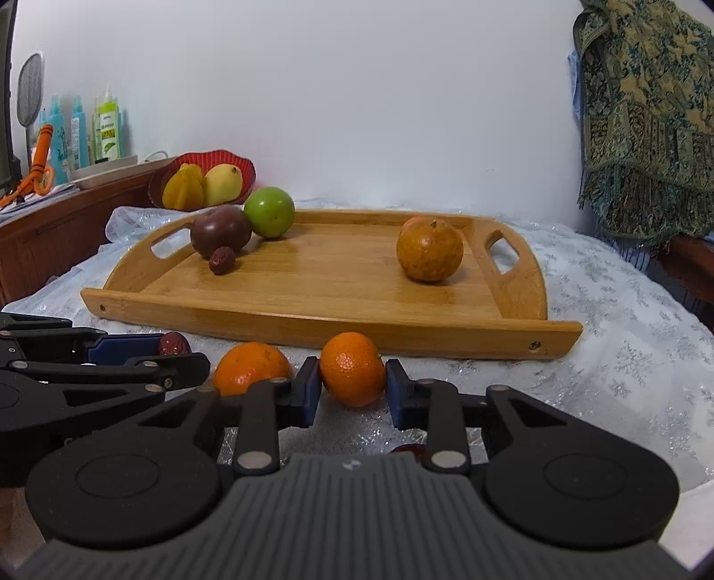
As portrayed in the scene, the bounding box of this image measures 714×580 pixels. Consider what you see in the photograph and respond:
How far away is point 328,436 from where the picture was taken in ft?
0.47

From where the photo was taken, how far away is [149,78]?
0.62m

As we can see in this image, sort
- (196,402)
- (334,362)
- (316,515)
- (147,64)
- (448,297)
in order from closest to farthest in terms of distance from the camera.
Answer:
(316,515), (196,402), (334,362), (448,297), (147,64)

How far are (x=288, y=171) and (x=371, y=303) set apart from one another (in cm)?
55.8

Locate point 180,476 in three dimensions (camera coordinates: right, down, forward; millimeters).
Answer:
(-32, 35, 47)

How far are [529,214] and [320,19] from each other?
2.066 ft

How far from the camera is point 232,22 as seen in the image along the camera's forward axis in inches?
21.70

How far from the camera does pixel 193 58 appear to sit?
59.6 cm

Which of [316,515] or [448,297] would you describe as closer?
[316,515]

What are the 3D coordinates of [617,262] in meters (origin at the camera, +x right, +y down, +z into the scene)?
(0.379, -0.032, 0.366)

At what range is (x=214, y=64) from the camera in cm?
60.2

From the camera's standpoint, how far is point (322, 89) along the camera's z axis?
612 millimetres

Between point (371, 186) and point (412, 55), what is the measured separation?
30.2cm

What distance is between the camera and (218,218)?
0.31 meters

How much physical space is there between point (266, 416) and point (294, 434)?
7.9 cm

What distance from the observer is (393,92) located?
597 millimetres

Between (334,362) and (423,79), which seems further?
(423,79)
